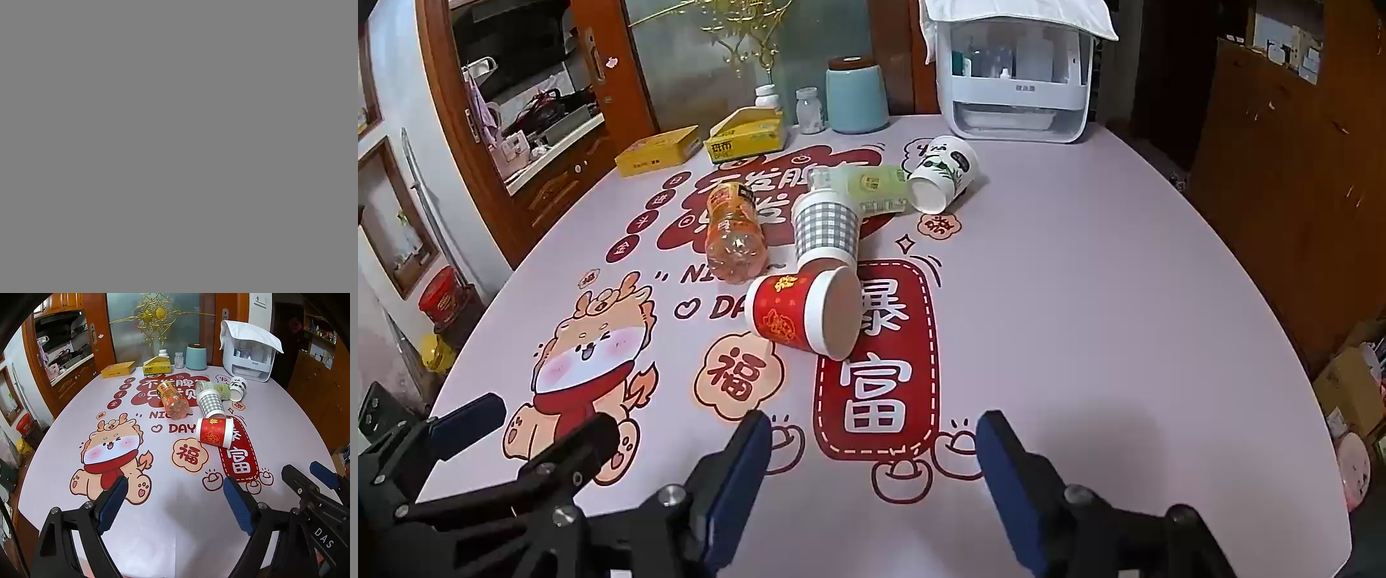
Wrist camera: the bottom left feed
Guess how far the blue canister at column 196, row 358 is from the lens. (in centimeters) -> Roughly 56.8cm.
Could you figure out which of point column 249, row 416 and the orange plastic bottle at column 173, row 400 is farther away? -> Point column 249, row 416 is deeper.
Which one is closer up, the back stand yellow boxes at column 118, row 369 or the red paper cup at column 213, row 433? -> The red paper cup sits closer.
Guess how far the white dispenser at column 249, row 354 is from the lens. (in centimeters) -> Its depth is about 48.6cm.
Let me know the depth of the grey checked cup at column 211, row 403. (in centimeters) -> Estimated at 32.3cm.
Depth ordering question: point column 265, row 467 in front of the panda cup at column 238, row 388 relative to the camera? -> yes
What depth would a depth sensor at the camera report for point column 184, row 479 in centimeters? -> Its depth is about 25.8cm.
